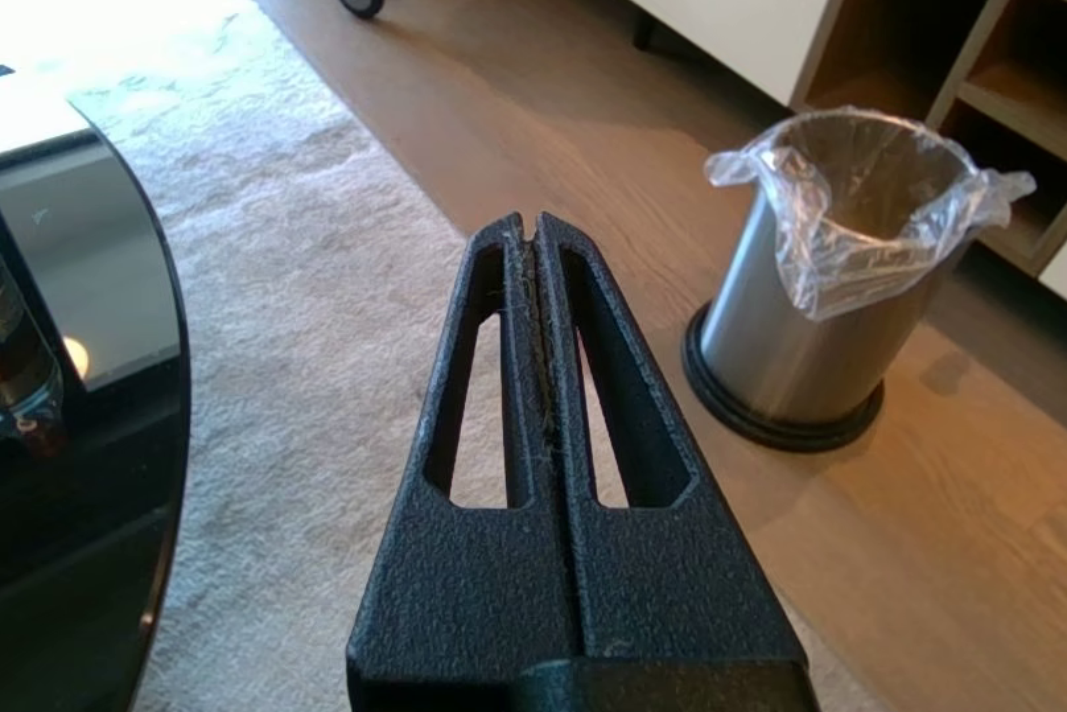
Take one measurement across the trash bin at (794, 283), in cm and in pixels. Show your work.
Real size ≈ 36.6 cm
Endpoints: (708, 407), (908, 121)
Size in pixels = √((908 − 708)² + (407 − 121)²) = 349 px
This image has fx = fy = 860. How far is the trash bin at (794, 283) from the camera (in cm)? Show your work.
Distance from the camera = focal length × real size / size in pixels = 860 × 36.6 / 349 = 90.2 cm
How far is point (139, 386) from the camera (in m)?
0.45
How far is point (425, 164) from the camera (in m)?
1.28
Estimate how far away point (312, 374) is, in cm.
99.8
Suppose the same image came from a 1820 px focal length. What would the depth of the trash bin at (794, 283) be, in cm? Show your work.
Distance from the camera = focal length × real size / size in pixels = 1820 × 36.6 / 349 = 190.9 cm
